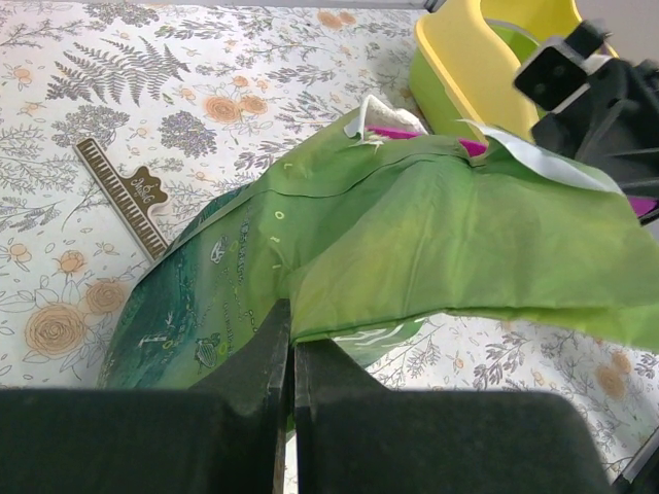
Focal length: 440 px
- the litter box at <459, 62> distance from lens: 539 mm
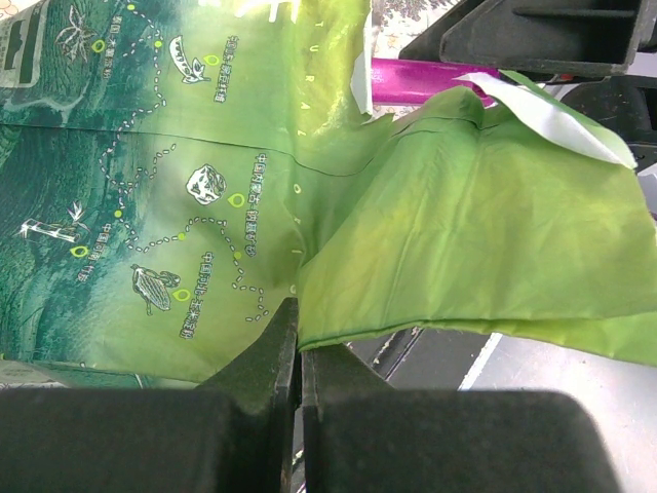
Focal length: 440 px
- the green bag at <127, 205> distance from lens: 154 mm
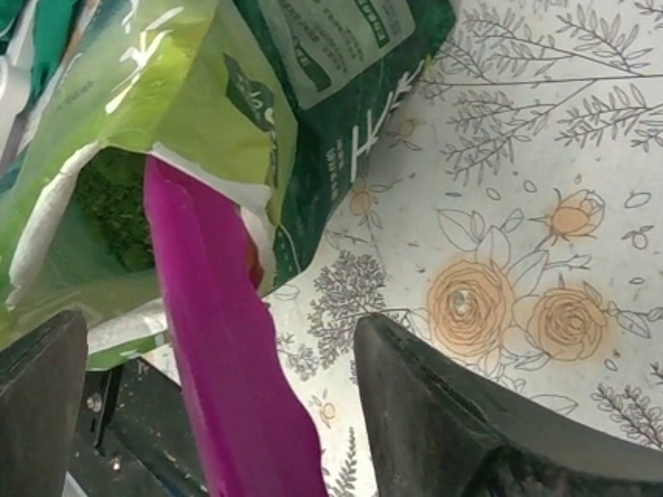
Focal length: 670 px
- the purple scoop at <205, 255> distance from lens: 163 mm
